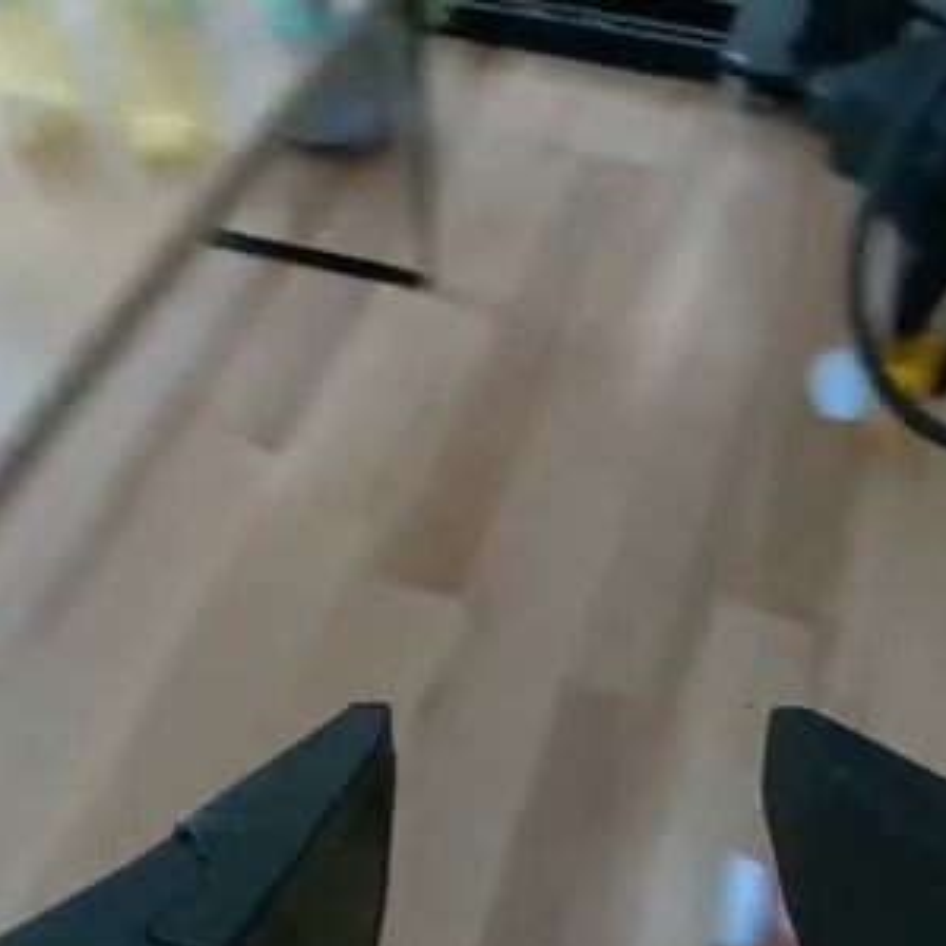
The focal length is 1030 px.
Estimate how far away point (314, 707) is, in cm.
34.6
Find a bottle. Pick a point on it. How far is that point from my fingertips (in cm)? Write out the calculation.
Where the fingertips would meet: pixel (601, 756), depth ~ 11.0 cm
Bottle: pixel (166, 96), depth ~ 26.8 cm
Forward = object depth - fingertip depth = 26.8 - 11.0 = 15.8 cm
Right of the fingertips ~ -10.0 cm
Down from the fingertips ~ -14.5 cm
Distance = sqrt(forward**2 + right**2 + down**2) = sqrt(15.8**2 + (-10.0)**2 + (-14.5)**2) = 23.7 cm
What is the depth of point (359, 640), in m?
0.361
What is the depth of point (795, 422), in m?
0.426
